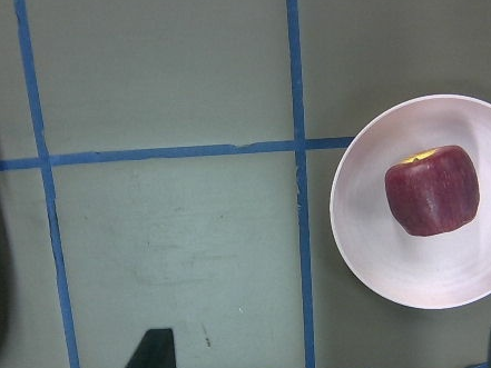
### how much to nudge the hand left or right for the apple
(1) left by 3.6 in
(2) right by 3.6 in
(2) right by 3.6 in

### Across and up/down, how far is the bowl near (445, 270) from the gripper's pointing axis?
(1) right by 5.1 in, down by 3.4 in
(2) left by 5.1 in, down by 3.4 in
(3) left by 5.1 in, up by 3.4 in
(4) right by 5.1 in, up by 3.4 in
(1) right by 5.1 in, down by 3.4 in

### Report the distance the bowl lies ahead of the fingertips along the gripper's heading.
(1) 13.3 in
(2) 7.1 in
(1) 13.3 in

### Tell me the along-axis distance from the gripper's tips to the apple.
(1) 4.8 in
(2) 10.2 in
(2) 10.2 in

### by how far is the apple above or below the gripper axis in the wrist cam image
up by 0.3 in

